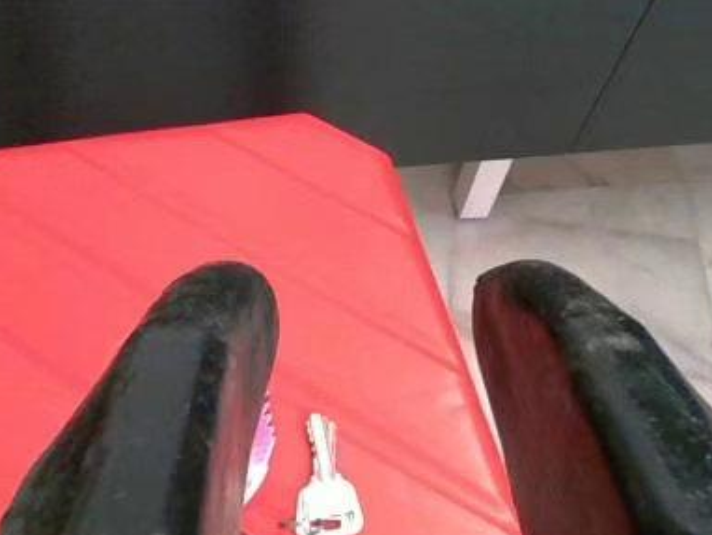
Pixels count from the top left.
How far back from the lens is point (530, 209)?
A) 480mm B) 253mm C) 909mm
C)

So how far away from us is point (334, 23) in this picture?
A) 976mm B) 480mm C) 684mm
B)

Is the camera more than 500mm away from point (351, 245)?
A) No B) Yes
A)

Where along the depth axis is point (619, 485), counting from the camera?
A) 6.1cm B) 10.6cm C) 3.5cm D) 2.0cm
A)

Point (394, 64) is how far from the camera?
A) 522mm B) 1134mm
A)

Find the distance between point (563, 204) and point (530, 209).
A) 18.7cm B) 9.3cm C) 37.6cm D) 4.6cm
D)

